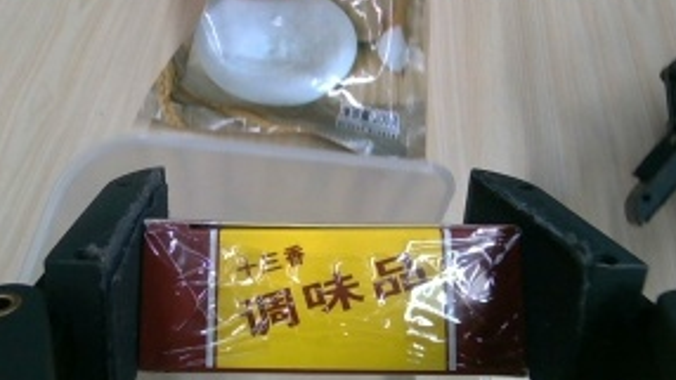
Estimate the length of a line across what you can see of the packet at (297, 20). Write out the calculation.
Physical size ≈ 13.0 cm
Endpoints: (199, 19), (426, 23)
Size in pixels = √((426 - 199)² + (23 - 19)²) = 227 px
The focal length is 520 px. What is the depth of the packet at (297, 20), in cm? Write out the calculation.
Depth = focal length × physical size / size in pixels = 520 × 13.0 / 227 = 29.8 cm
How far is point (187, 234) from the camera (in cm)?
8.0
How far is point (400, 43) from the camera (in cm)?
28.4
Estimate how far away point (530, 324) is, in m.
0.078
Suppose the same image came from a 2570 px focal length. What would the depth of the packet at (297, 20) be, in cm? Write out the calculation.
Depth = focal length × physical size / size in pixels = 2570 × 13.0 / 227 = 147.2 cm
